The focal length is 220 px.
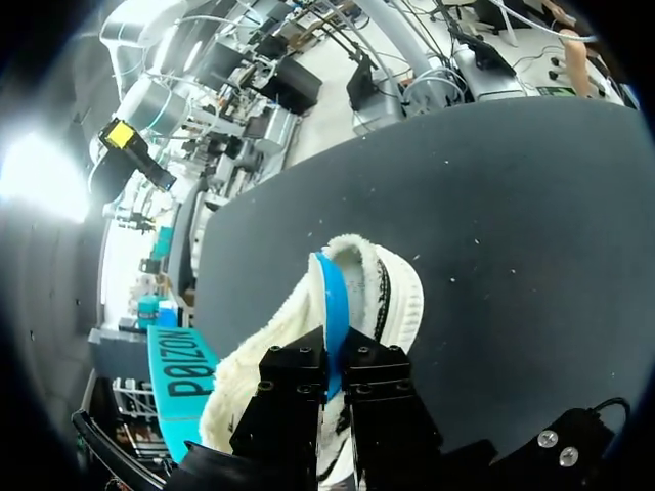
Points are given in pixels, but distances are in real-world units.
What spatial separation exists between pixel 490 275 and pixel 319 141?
1.696 m

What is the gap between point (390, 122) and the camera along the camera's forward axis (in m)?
0.777

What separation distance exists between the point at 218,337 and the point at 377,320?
0.396 metres

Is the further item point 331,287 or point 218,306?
point 218,306

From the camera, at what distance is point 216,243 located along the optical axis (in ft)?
1.539

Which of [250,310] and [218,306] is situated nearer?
[250,310]

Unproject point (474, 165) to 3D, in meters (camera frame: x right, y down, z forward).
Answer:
(0.104, -0.064, 0.127)

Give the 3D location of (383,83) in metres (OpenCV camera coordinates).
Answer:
(0.230, -0.793, 0.769)

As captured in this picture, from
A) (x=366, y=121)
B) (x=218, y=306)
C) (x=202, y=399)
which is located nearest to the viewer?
(x=202, y=399)

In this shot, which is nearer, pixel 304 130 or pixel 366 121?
pixel 366 121

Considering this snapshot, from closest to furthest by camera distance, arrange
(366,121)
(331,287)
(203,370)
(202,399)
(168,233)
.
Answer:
(331,287), (202,399), (203,370), (366,121), (168,233)

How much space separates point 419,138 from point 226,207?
0.456 meters

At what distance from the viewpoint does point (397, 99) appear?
0.744 meters

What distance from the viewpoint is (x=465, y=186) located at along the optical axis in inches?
5.15

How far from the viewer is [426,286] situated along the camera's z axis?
14.0cm

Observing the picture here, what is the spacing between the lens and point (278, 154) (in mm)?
1776

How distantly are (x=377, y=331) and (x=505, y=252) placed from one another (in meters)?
0.096

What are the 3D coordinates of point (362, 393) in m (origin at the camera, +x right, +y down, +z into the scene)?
(0.010, 0.050, 0.065)

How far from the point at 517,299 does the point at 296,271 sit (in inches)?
8.25

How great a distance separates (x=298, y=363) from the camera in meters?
0.074

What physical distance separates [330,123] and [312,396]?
5.934 feet

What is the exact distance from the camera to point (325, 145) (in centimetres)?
147.1

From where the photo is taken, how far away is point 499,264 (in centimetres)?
10.7
